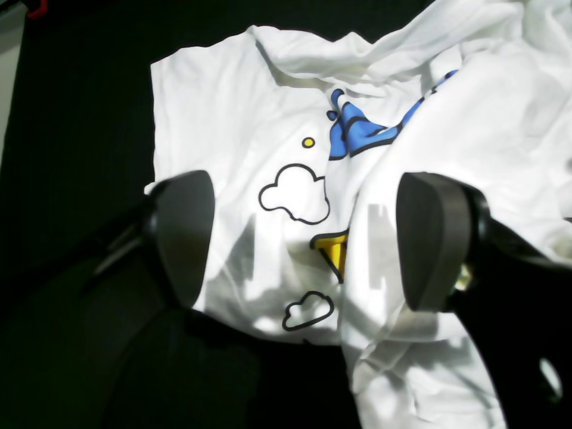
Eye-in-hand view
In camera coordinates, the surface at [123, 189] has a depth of 0.317 m.
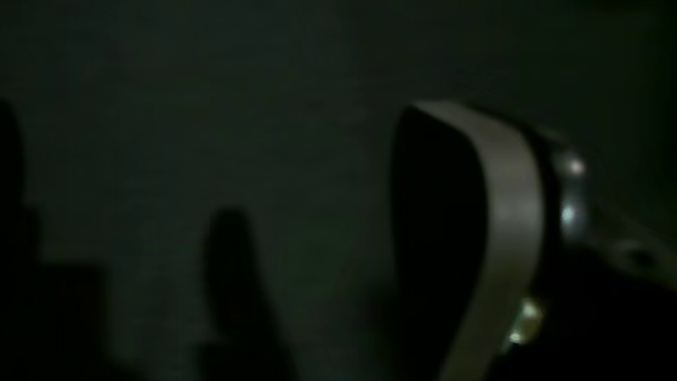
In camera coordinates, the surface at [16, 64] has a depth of 0.253 m.
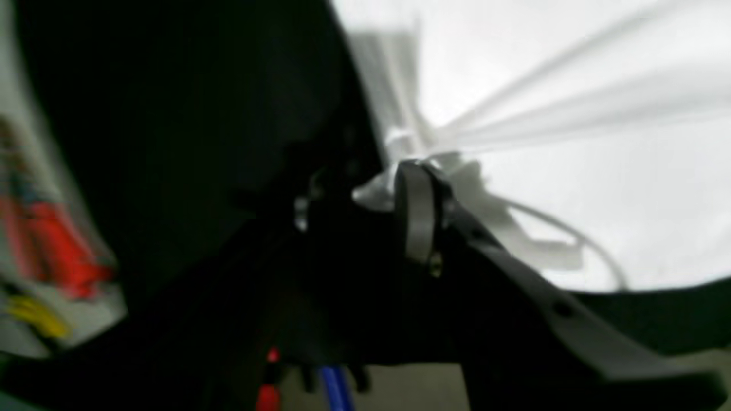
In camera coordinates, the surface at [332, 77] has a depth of 0.146 m.
